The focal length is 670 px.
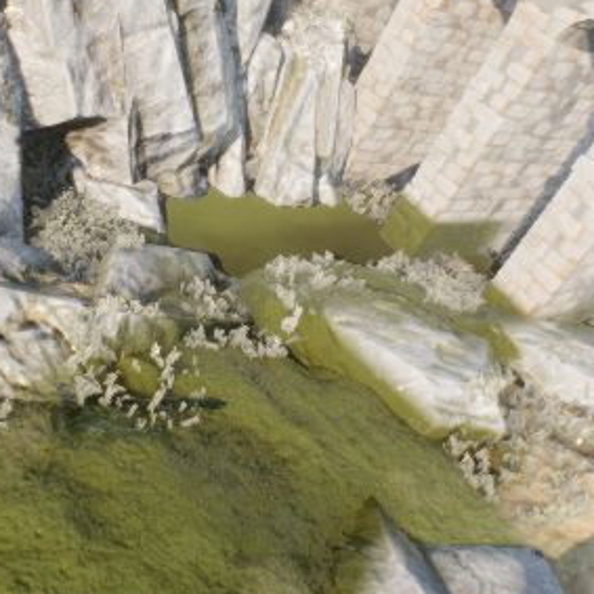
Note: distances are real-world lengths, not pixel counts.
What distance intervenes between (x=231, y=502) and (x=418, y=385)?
380cm

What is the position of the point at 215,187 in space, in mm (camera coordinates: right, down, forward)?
(-1970, -2654, 15762)

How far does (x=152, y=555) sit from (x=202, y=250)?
726cm

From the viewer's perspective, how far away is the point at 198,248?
550 inches

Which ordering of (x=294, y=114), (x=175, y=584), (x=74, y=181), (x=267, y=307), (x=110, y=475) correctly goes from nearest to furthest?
(x=175, y=584), (x=110, y=475), (x=267, y=307), (x=74, y=181), (x=294, y=114)

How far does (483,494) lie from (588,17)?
8.86 meters

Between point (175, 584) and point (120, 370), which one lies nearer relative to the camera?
point (175, 584)

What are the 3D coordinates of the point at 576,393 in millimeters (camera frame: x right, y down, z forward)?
(4966, 1551, 13258)

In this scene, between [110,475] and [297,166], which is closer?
[110,475]

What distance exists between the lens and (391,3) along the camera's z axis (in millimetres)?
18310

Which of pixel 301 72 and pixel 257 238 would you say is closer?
pixel 257 238

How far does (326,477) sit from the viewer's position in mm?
9718

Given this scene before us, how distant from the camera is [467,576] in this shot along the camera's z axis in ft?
30.4

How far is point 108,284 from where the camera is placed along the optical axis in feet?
35.7

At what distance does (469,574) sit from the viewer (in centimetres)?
931

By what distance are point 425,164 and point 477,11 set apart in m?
4.16

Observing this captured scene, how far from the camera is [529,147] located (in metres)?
15.9

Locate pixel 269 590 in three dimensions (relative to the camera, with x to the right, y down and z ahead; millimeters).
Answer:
(-328, 2903, 7786)

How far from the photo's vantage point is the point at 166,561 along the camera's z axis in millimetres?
7694

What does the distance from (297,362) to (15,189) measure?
228 inches

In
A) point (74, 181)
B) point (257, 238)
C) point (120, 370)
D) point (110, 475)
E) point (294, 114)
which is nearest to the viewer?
point (110, 475)

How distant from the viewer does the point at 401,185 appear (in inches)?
761

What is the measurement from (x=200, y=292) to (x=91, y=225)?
9.39 ft
